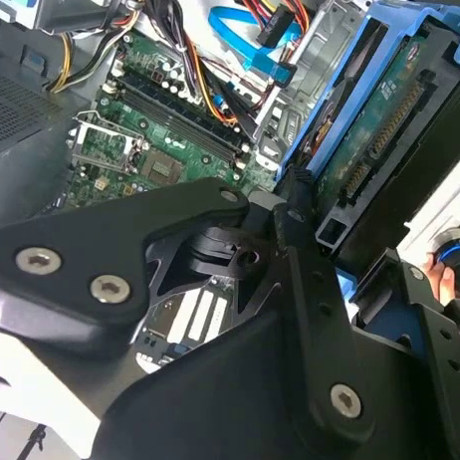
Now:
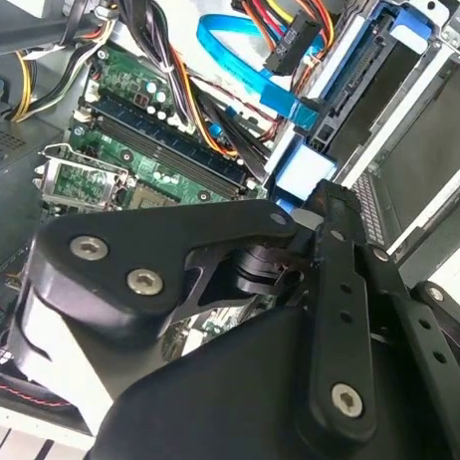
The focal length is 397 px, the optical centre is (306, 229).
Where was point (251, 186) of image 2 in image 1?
[245, 150]
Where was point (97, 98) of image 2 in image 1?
[122, 73]
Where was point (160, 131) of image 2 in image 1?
[172, 102]
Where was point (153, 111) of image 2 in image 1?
[167, 85]
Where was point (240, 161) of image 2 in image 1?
[237, 129]
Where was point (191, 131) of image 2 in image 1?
[198, 102]
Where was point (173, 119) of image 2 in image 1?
[183, 93]
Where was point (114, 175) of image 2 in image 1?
[131, 140]
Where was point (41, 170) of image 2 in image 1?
[73, 133]
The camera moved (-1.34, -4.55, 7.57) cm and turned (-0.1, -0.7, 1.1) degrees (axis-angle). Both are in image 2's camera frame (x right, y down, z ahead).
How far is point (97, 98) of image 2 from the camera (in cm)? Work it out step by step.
Same point in image 1: (122, 73)
Lens distortion: small
With the camera's turn undone = (122, 73) rotated by (0.1, 0.7, -1.1) degrees = (125, 77)
Shift in x = 125 - 97 = 28 px
Pixels from centre = 125 - 306 = -181 px
Depth = (focal length × move right - pixels from centre × move ahead) / shift = (397 × (-1.34) - (-181) × 7.57) / 28 = (-531.98 - (-1370.17)) / 28 = 838.19 / 28 = 29.9 cm
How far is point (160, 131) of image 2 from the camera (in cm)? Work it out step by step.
Same point in image 1: (172, 102)
Lens distortion: small
With the camera's turn undone = (172, 102) rotated by (0.1, 0.7, -1.1) degrees = (175, 104)
Shift in y = 104 - 131 = -27 px
Pixels from centre = 104 - 229 = -125 px
Depth = (focal length × move down - pixels from centre × move ahead) / shift = (397 × (-4.55) - (-125) × 7.57) / (-27) = (-1806.35 - (-946.25)) / (-27) = -860.1 / (-27) = 31.9 cm
